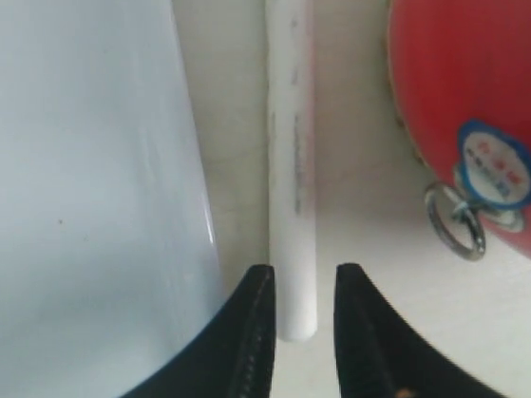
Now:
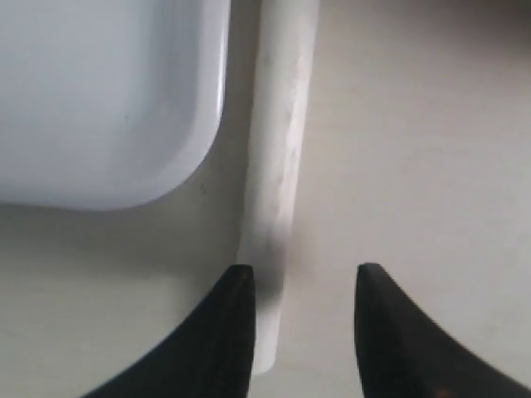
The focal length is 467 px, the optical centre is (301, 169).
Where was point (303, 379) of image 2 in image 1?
out of view
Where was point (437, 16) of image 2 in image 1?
[384, 249]
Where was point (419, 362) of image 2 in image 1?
on the gripper
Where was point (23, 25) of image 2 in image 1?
out of view
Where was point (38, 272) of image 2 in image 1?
out of view
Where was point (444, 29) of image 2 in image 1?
[393, 256]
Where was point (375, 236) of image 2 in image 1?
out of view
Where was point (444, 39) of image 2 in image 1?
[396, 262]
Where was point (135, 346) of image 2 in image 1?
out of view
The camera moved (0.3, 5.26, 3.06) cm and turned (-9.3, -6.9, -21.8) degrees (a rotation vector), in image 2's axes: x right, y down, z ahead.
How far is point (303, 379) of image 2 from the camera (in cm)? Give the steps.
Match in image 1: out of view, so can't triangulate
Depth ≈ 14.7 cm
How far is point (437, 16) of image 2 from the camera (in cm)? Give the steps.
Match in image 1: (384, 249)
Lens distortion: small
Without the rotation = (384, 249) rotated by (9.3, 6.9, 21.8) degrees = (418, 211)
Parallax in y = 211 - 16 = 195 px
Pixels from centre = 211 - 169 = 42 px
Depth = (focal length · move down - pixels from centre · move ahead) / parallax = (467 · 5.26 - 42 · 3.06) / 195 = (2456.42 - 128.52) / 195 = 2327.9 / 195 = 11.9 cm
